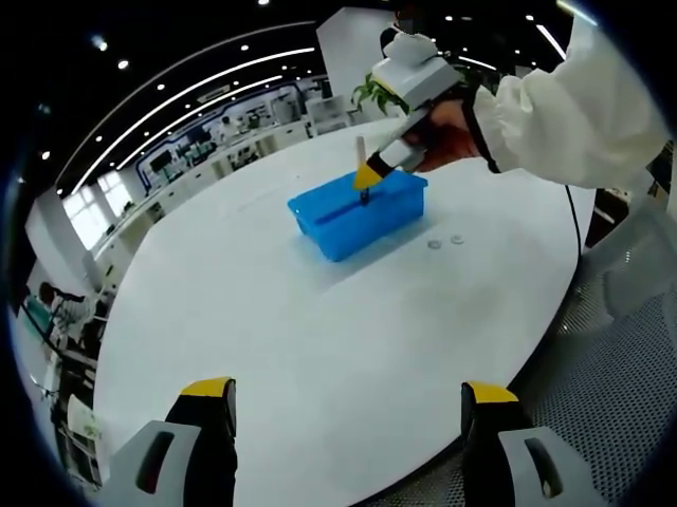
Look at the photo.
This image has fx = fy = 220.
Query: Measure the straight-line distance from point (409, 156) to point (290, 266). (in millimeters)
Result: Straight line: 196 mm.
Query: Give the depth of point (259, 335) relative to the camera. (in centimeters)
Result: 21.7 cm from the camera.
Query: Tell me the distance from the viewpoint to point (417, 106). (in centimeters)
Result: About 15.7 cm.
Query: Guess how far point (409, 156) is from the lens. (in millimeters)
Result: Depth: 193 mm.
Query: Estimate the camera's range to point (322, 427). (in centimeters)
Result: 14.4 cm or so.
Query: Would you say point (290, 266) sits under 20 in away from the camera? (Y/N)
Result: Y
